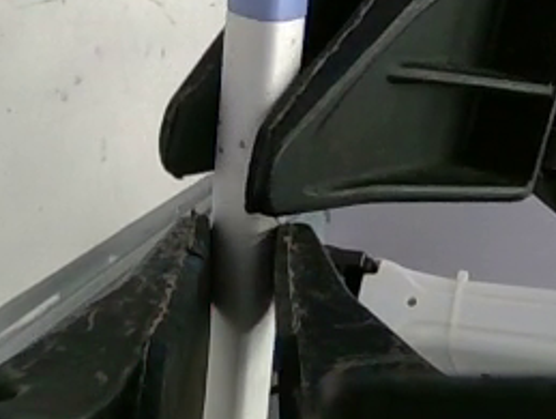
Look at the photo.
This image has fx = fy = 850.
Input: Need the closer of point [507, 215] and point [220, 9] to the camera.
Output: Point [220, 9]
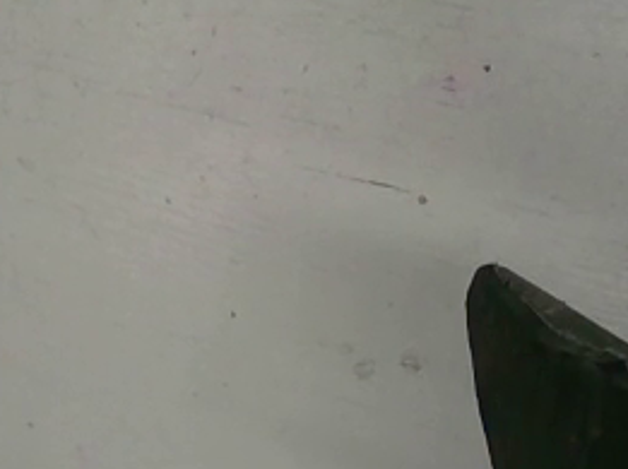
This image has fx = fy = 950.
Input: Need the closer of point [49, 150] and point [227, 39] to the camera.
Output: Point [227, 39]
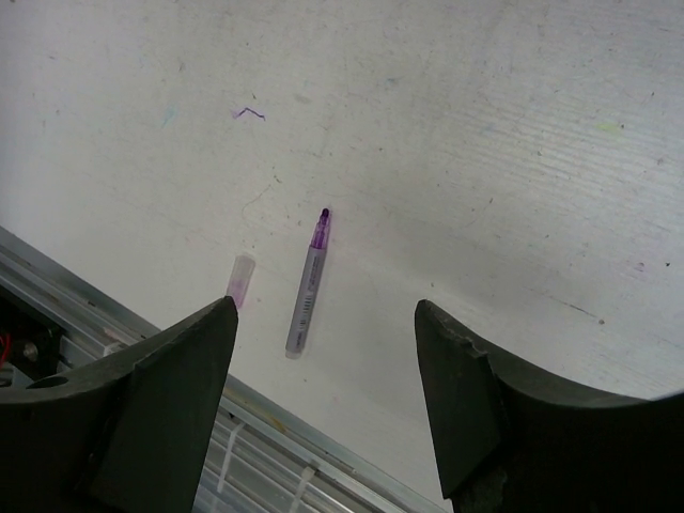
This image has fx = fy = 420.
Input: Need the closer of point [59, 245] and point [124, 65] to the camera.
Output: Point [124, 65]
